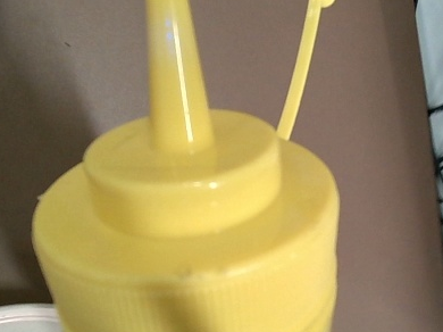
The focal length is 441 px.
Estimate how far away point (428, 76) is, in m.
0.43
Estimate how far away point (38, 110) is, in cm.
27.6
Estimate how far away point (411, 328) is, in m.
0.50
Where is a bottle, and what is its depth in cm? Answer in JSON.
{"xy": [190, 267], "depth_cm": 6.3}
